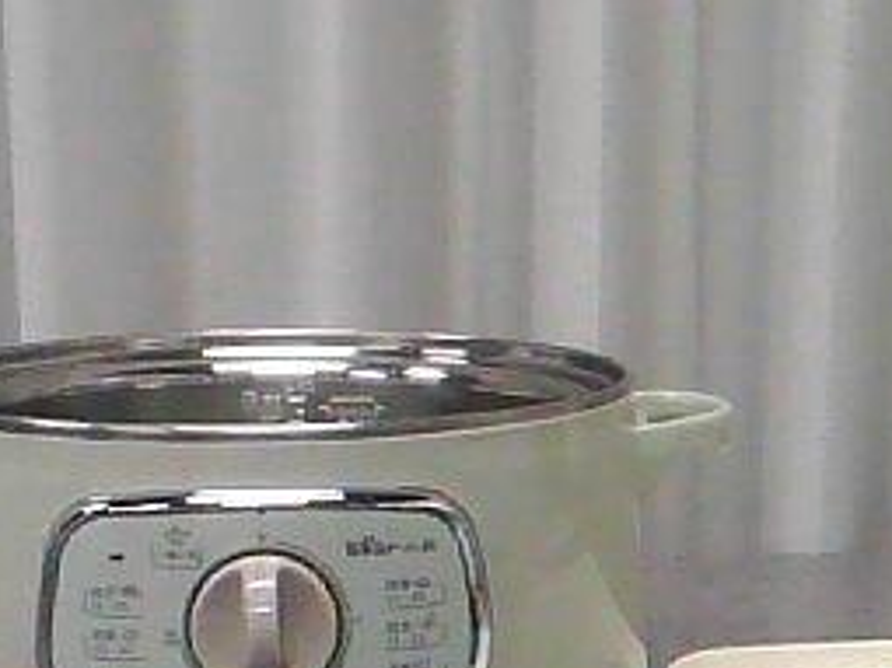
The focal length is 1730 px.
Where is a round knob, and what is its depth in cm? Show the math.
Position in the image: (267, 627)
Opposite edges: (187, 629), (337, 629)
Span in the image = 337 - 187 = 150 px
Physical span ≈ 3.9 cm
Depth = focal length × physical span / span in the image = 1730 × 3.9 / 150 = 45.0 cm
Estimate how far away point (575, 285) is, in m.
0.873
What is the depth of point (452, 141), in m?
0.877
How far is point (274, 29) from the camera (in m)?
0.845
